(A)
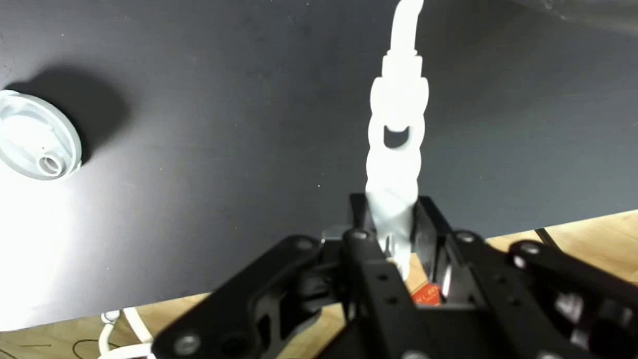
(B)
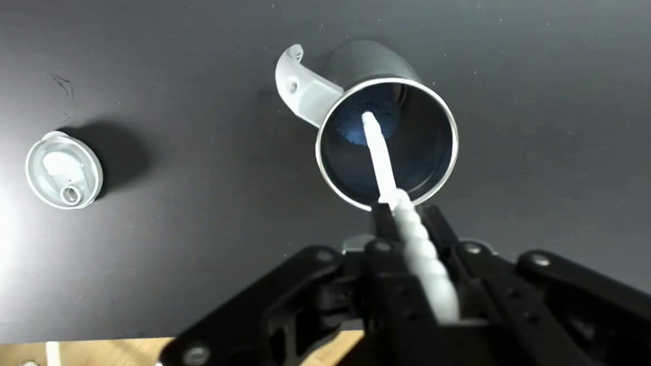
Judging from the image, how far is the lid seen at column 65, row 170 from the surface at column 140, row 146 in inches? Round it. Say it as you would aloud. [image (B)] four inches
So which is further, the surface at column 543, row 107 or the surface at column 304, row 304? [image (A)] the surface at column 543, row 107
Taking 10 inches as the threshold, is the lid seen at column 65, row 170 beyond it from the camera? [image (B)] yes
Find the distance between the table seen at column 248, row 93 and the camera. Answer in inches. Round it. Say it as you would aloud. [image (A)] fourteen inches
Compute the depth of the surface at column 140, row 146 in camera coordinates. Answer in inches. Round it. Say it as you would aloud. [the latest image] nineteen inches
